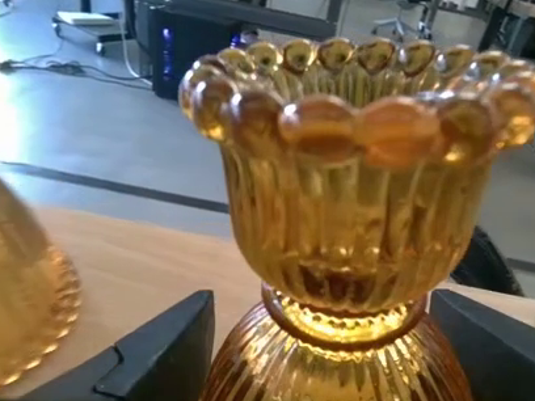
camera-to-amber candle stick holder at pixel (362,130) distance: 2.1 in
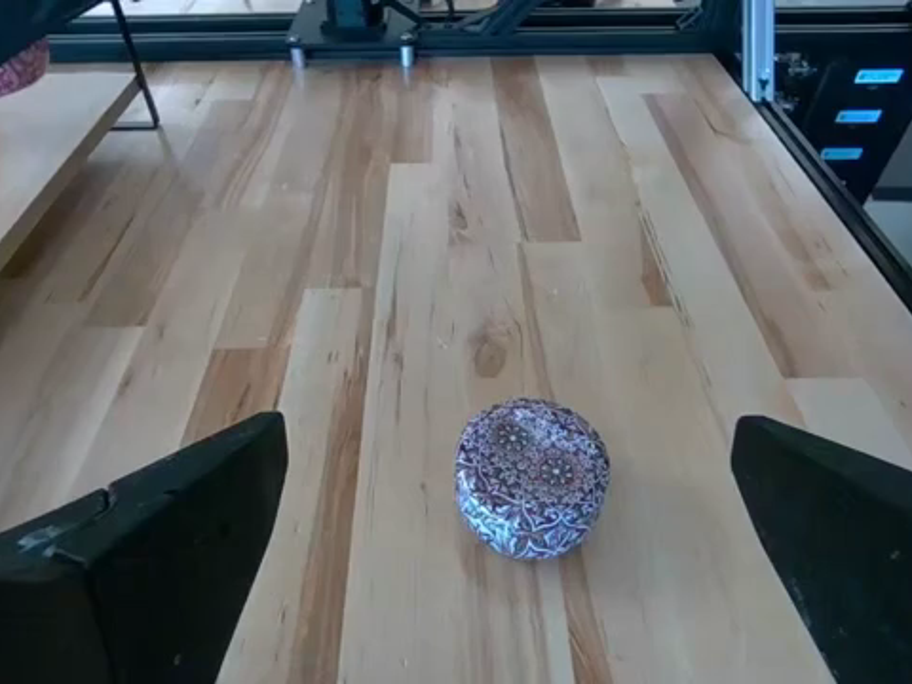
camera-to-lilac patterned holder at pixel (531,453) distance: 9.8 in
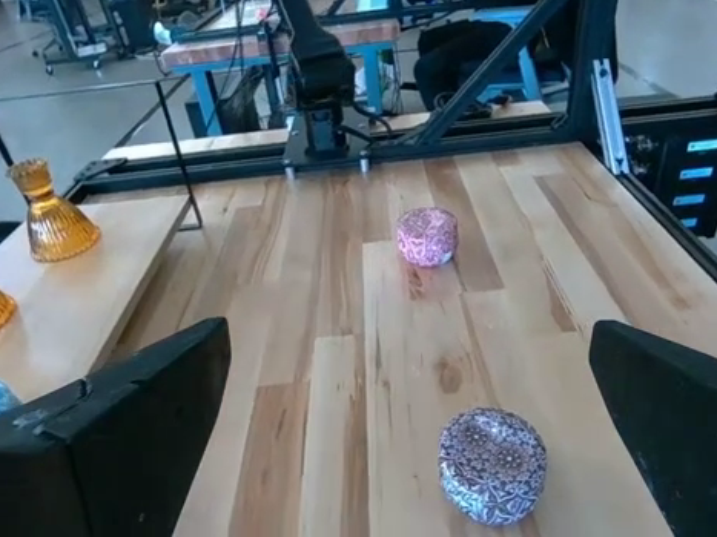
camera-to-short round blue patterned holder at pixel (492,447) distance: 11.5 in
